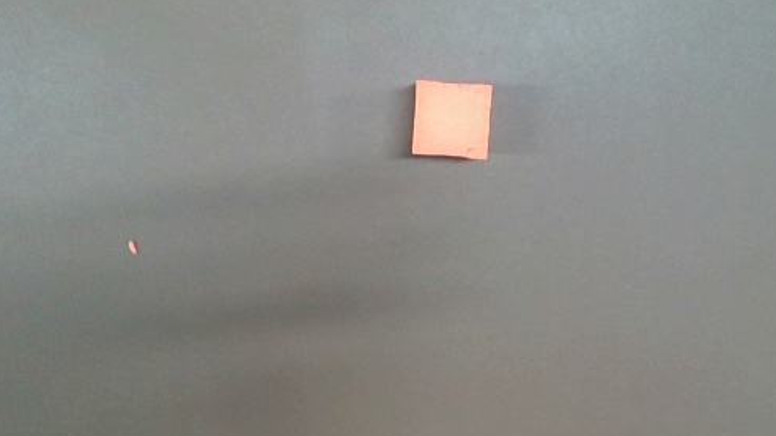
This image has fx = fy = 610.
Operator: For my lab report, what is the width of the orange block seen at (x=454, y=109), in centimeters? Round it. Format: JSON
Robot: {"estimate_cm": 7}
